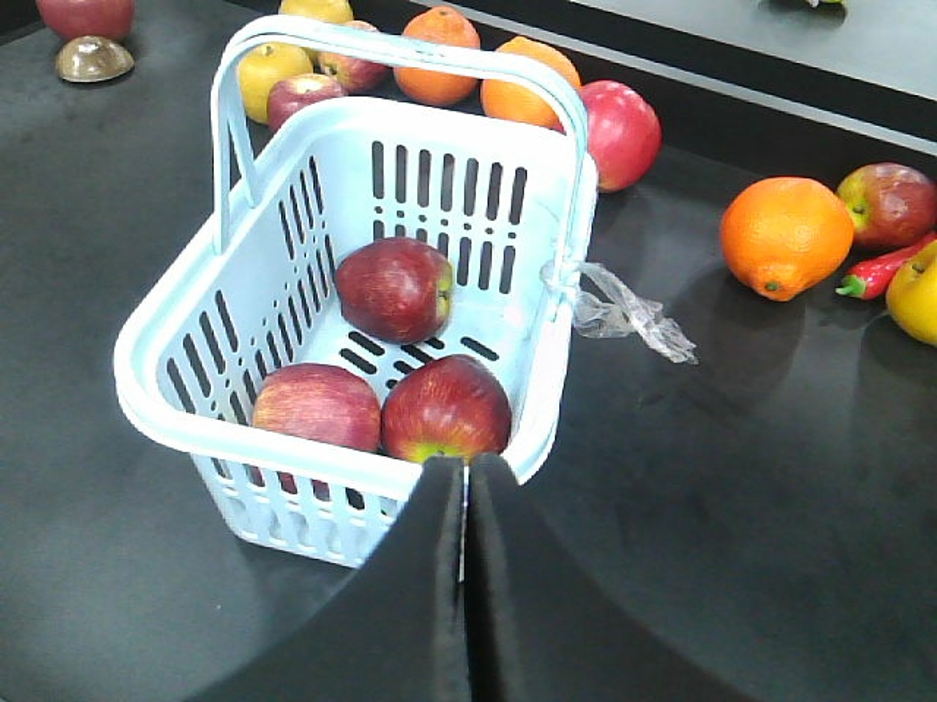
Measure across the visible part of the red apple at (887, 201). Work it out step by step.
Actual size: about 7.1 cm
Edges: (887, 163), (887, 247)
Apparent size = 247 - 163 = 84 px
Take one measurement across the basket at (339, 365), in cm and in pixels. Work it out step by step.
Actual size: about 27.2 cm
Edges: (305, 555), (399, 37)
Apparent size = sqrt((399 - 305)^2 + (555 - 37)^2) = 526 px
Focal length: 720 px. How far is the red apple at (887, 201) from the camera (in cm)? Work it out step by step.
Depth = focal length * actual size / apparent size = 720 * 7.1 / 84 = 60.9 cm
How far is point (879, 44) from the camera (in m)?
0.94
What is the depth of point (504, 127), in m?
0.46
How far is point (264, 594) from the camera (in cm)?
40.0
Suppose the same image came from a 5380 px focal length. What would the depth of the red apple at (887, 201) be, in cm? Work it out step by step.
Depth = focal length * actual size / apparent size = 5380 * 7.1 / 84 = 454.7 cm
